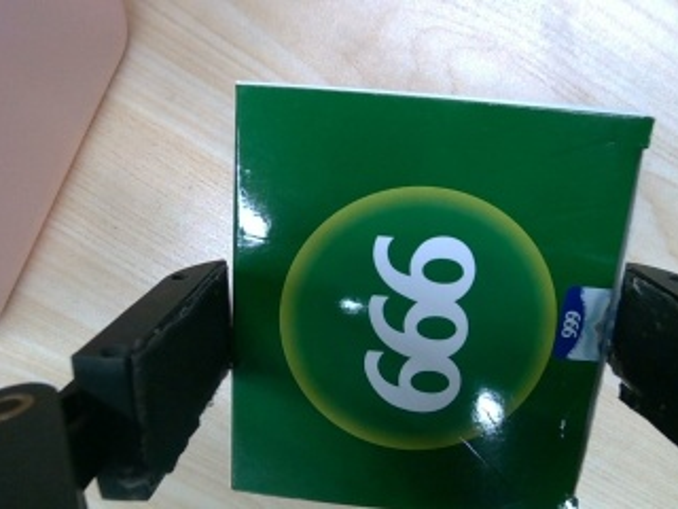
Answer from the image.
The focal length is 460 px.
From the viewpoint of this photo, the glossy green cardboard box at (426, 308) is 0.08 meters away.
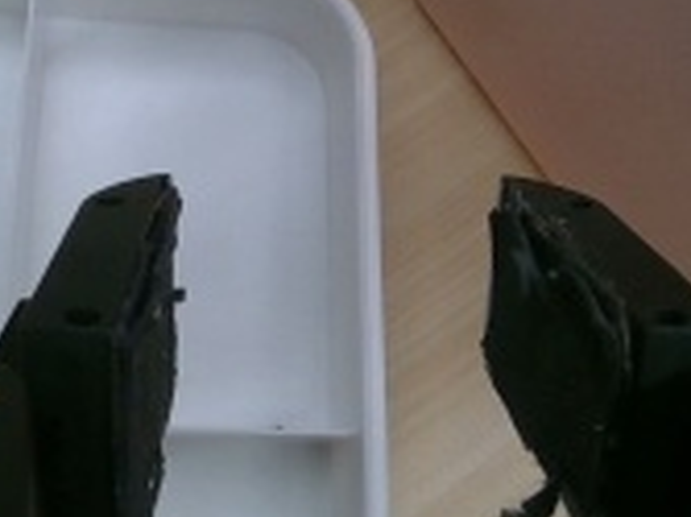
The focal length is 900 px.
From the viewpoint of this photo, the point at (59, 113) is 0.22 meters away.
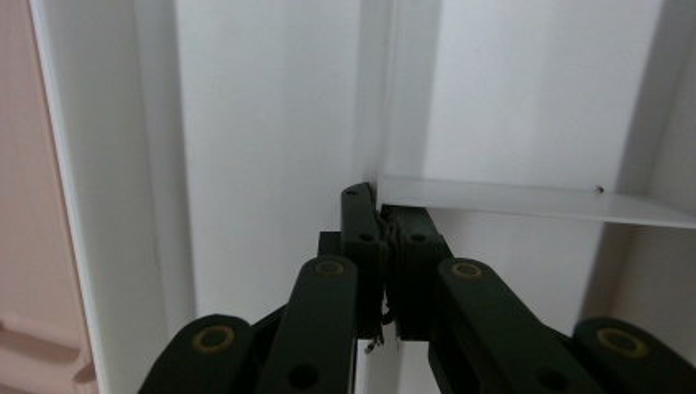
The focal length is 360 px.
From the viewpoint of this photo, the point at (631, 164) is 0.15 meters away.
